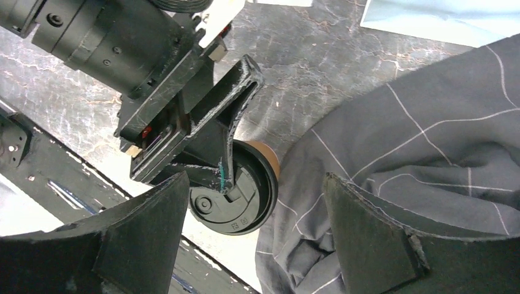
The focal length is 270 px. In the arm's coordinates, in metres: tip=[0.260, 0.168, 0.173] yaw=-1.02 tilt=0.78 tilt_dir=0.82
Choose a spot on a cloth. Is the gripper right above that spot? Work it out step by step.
Cloth: pixel (419, 141)
Going straight down, the gripper lands at: (294, 142)
Gap right in the picture ≈ 0.128 m
Gap up in the picture ≈ 0.006 m
Picture right, in the arm's axes = (cos(yaw), sin(yaw)) = (cos(-1.02), sin(-1.02)) = (0.523, -0.852)
Picture up, in the arm's axes = (-sin(yaw), cos(yaw)) = (0.852, 0.523)
Move = gap right × picture right + gap up × picture up = 0.128 × (0.523, -0.852) + 0.006 × (0.852, 0.523) = (0.072, -0.106) m
Target = tip + move = (0.260, 0.168) + (0.072, -0.106) = (0.332, 0.062) m
Distance to move = √(0.072² + (-0.106)²) = 0.128 m
Lined up (within 0.02 m)? 0.128 ≥ 0.02, so no
